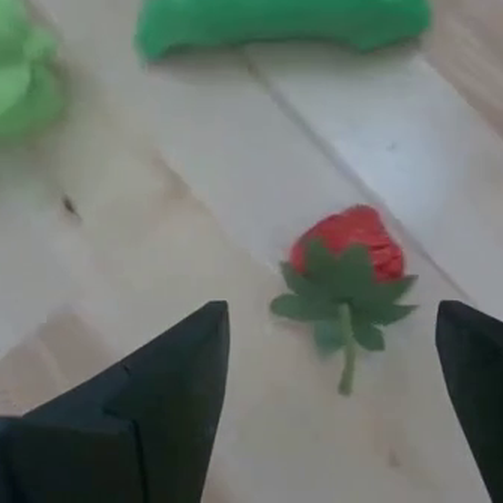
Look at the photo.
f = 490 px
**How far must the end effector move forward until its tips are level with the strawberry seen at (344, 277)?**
Roughly 0.7 in.

